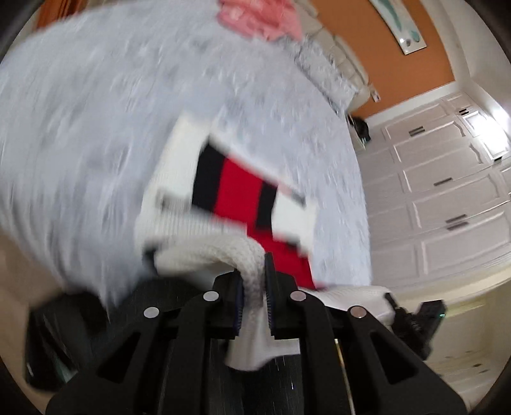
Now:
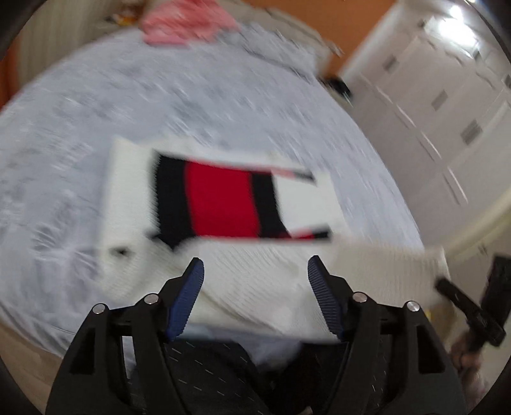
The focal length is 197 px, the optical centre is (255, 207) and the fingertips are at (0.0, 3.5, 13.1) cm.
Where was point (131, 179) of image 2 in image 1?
[181, 152]
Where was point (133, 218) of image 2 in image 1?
[175, 183]
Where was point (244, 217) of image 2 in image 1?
[248, 212]
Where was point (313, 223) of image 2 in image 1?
[290, 234]
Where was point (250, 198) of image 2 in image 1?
[257, 200]
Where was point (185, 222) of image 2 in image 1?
[209, 200]
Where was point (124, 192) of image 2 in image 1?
[173, 161]
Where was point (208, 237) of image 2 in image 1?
[220, 217]
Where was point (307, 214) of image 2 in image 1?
[289, 226]
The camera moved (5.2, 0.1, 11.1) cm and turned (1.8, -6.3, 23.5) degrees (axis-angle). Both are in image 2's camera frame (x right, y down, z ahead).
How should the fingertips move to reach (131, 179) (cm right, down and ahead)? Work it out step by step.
Same point in image 1: (181, 152)
Lens distortion: too large to triangulate
Estimated depth ≈ 24.7 cm
Right of the camera ≈ -18.1 cm
Down from the camera ≈ -4.2 cm
From the fingertips = (right, down, depth) - fingertips = (-18.1, -4.2, 24.7) - (0.0, 3.5, 13.1) = (-18.1, -7.7, 11.6) cm
Between the fingers? no
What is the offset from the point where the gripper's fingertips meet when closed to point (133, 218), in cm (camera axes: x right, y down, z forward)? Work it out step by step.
Same point in image 1: (175, 183)
Lens distortion: too large to triangulate
Estimated depth ≈ 21.9 cm
Right of the camera ≈ -15.7 cm
Down from the camera ≈ 1.3 cm
From the fingertips = (right, down, depth) - fingertips = (-15.7, 1.3, 21.9) - (0.0, 3.5, 13.1) = (-15.7, -2.2, 8.8) cm
Between the fingers? no
